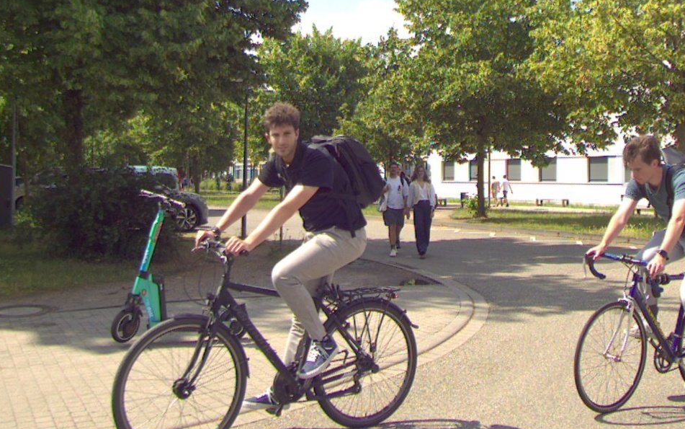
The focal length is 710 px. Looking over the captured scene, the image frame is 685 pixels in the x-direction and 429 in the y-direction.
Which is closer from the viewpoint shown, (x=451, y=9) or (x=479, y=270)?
(x=479, y=270)

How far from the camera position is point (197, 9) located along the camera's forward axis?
1039 cm

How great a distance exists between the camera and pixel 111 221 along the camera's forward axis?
10.8 meters

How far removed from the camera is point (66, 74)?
11.6 metres

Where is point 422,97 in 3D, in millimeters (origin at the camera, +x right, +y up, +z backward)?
(2592, 3636, -22793)

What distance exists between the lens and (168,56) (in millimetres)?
10330

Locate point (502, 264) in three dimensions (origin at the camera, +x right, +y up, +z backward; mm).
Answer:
(2625, -772, -11794)

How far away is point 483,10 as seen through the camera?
66.3ft

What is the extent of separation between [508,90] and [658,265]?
14908mm

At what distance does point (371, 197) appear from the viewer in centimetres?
397

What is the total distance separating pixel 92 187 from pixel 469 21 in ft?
42.3

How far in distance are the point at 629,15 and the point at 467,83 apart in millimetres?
5663

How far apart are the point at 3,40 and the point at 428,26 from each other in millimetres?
12983

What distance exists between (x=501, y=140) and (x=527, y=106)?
27.4 ft

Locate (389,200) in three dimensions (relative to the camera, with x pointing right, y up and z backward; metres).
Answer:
(0.26, 0.08, -4.00)

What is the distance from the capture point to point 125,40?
1047 centimetres

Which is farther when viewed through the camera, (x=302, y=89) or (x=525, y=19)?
(x=302, y=89)

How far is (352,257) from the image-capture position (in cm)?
381

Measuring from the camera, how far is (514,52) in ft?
72.8

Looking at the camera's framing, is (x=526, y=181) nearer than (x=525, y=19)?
No

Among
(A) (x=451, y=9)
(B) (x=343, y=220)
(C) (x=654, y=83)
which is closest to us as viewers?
(B) (x=343, y=220)

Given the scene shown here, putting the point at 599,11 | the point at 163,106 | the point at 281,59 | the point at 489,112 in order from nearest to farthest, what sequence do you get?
the point at 163,106, the point at 599,11, the point at 489,112, the point at 281,59

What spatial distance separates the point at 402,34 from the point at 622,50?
9.71 m
